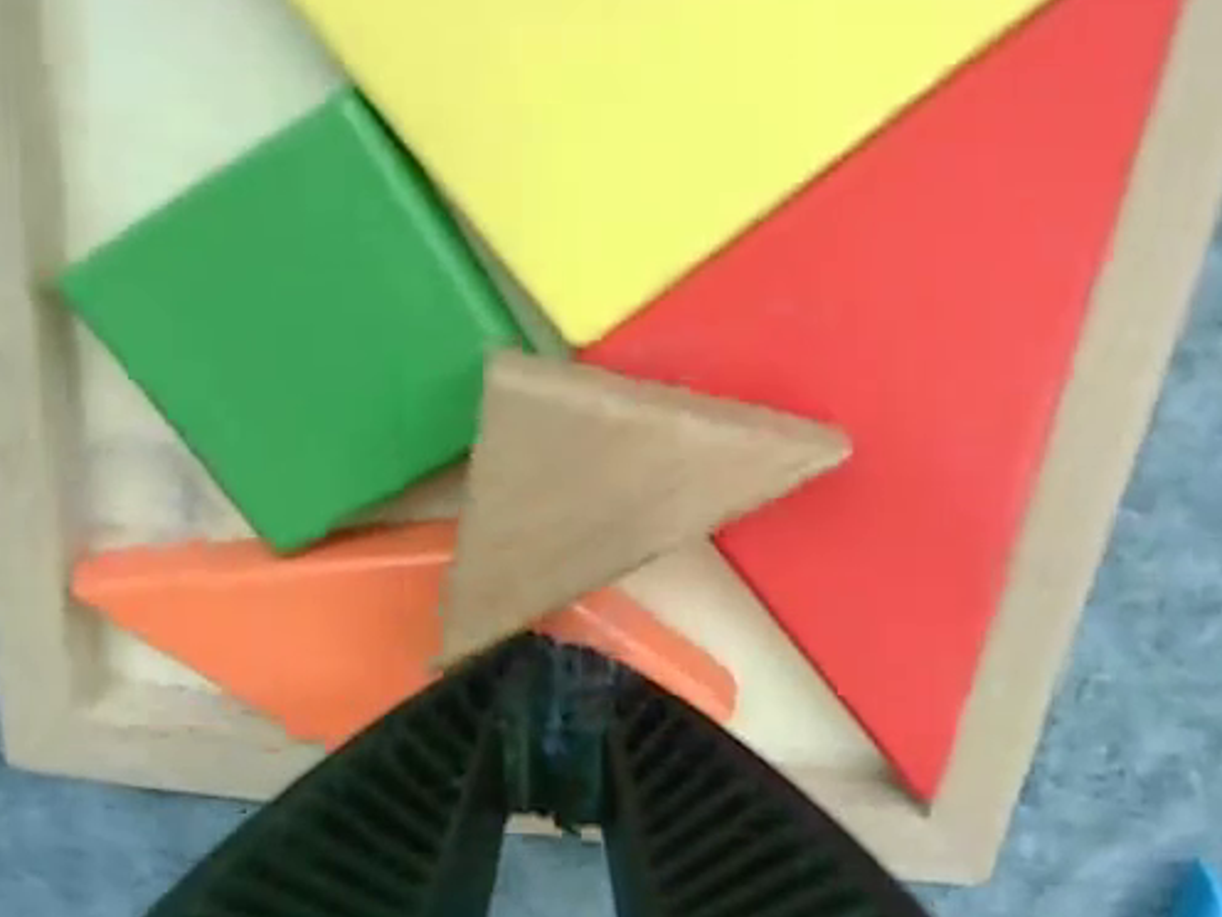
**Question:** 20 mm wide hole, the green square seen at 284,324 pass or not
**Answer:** no

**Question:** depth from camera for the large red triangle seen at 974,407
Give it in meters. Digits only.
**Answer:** 0.112

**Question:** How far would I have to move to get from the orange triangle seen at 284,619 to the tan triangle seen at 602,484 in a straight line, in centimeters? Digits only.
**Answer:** 4.5

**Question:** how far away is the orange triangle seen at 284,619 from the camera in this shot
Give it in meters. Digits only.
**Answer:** 0.123

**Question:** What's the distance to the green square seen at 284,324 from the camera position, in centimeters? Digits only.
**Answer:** 10.8

